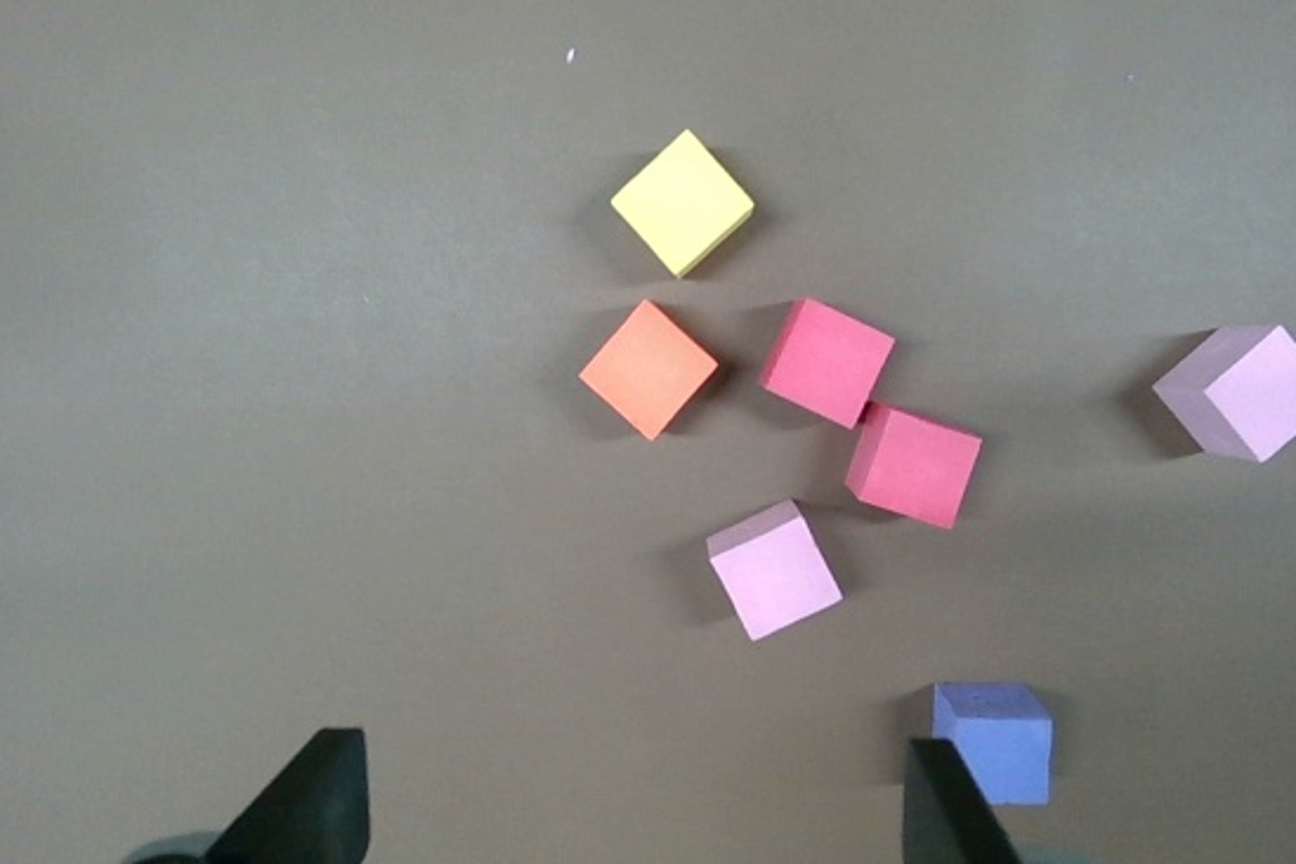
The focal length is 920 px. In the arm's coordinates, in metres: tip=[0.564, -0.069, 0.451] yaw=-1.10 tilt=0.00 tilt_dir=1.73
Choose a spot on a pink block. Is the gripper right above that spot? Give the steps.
Pink block: at (825, 360)
Going straight down, the gripper lands at: (681, 472)
Gap right in the picture ≈ 0.089 m
Gap up in the picture ≈ 0.075 m
Picture right, in the arm's axes = (cos(yaw), sin(yaw)) = (cos(-1.10), sin(-1.10)) = (0.454, -0.891)
Picture up, in the arm's axes = (-sin(yaw), cos(yaw)) = (0.891, 0.454)
Move = gap right · picture right + gap up · picture up = 0.089 · (0.454, -0.891) + 0.075 · (0.891, 0.454) = (0.107, -0.045) m
Goal = tip + move = (0.564, -0.069) + (0.107, -0.045) = (0.671, -0.114) m
Length of the move = √(0.107² + (-0.045)²) = 0.116 m
Lined up (within 0.02 m)? 0.116 ≥ 0.02, so no
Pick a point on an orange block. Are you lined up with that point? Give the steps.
Orange block: at (648, 369)
Going straight down, the gripper lands at: (681, 472)
Gap right in the picture ≈ -0.018 m
Gap up in the picture ≈ 0.071 m
Picture right, in the arm's axes = (cos(yaw), sin(yaw)) = (cos(-1.10), sin(-1.10)) = (0.454, -0.891)
Picture up, in the arm's axes = (-sin(yaw), cos(yaw)) = (0.891, 0.454)
Move = gap right · picture right + gap up · picture up = -0.018 · (0.454, -0.891) + 0.071 · (0.891, 0.454) = (0.055, 0.048) m
Goal = tip + move = (0.564, -0.069) + (0.055, 0.048) = (0.619, -0.021) m
Length of the move = √(0.055² + 0.048²) = 0.073 m
Lined up (within 0.02 m)? 0.073 ≥ 0.02, so no
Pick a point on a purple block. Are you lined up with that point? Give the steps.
Purple block: at (768, 560)
Going straight down, the gripper lands at: (681, 472)
Gap right in the picture ≈ 0.054 m
Gap up in the picture ≈ -0.048 m
Picture right, in the arm's axes = (cos(yaw), sin(yaw)) = (cos(-1.10), sin(-1.10)) = (0.454, -0.891)
Picture up, in the arm's axes = (-sin(yaw), cos(yaw)) = (0.891, 0.454)
Move = gap right · picture right + gap up · picture up = 0.054 · (0.454, -0.891) + (-0.048) · (0.891, 0.454) = (-0.018, -0.070) m
Goal = tip + move = (0.564, -0.069) + (-0.018, -0.070) = (0.546, -0.139) m
Length of the move = √((-0.018)² + (-0.070)²) = 0.072 m
Lined up (within 0.02 m)? 0.072 ≥ 0.02, so no
